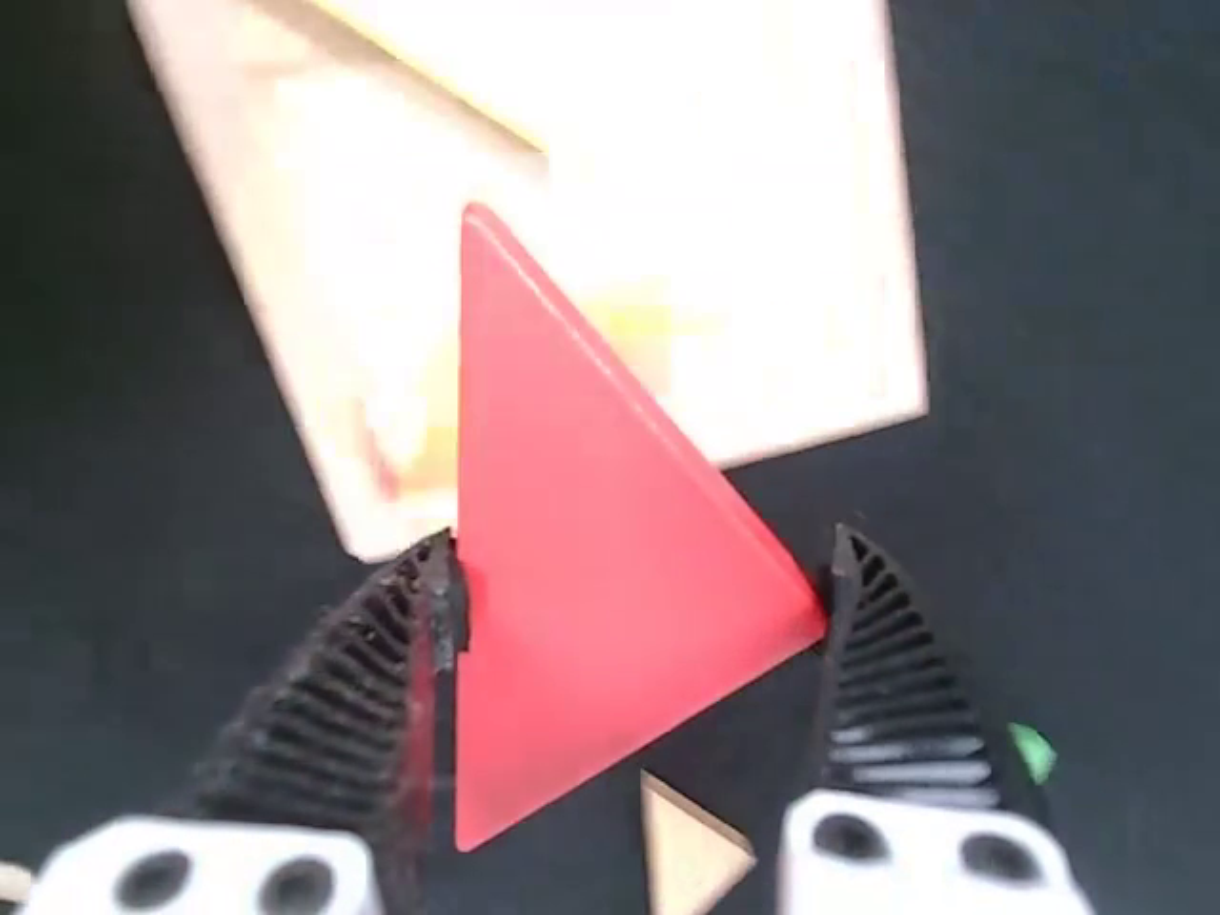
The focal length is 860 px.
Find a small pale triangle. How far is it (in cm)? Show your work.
Position in the image: (687, 862)
Endpoints: (645, 845), (746, 837)
Size in pixels = √((746 − 645)² + (845 − 837)²) = 101 px
Actual size ≈ 2.5 cm
Distance from the camera = focal length × actual size ÷ size in pixels = 860 × 2.5 ÷ 101 = 21.3 cm
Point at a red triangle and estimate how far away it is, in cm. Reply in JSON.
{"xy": [591, 553], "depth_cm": 12.5}
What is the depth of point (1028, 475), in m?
0.195
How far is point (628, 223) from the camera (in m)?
0.165
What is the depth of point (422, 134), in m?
0.155
